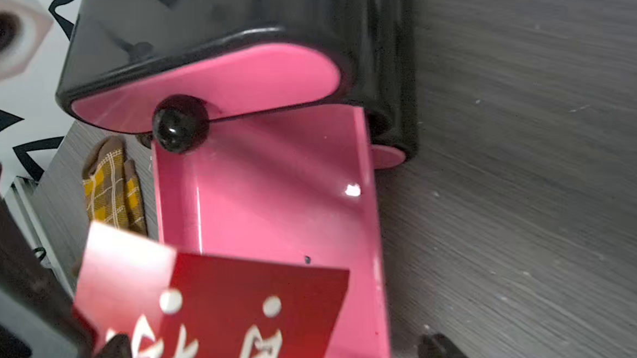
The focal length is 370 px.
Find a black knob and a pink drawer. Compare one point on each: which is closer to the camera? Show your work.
Black knob: at (177, 122), depth: about 18.1 cm
Pink drawer: at (280, 196), depth: about 26.2 cm
Compare the depths: 18.1 < 26.2
Closer to the camera: black knob
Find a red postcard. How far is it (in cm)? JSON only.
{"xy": [234, 350], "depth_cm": 12.6}
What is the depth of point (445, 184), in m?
0.26
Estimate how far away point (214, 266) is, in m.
0.12
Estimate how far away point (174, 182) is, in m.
0.28
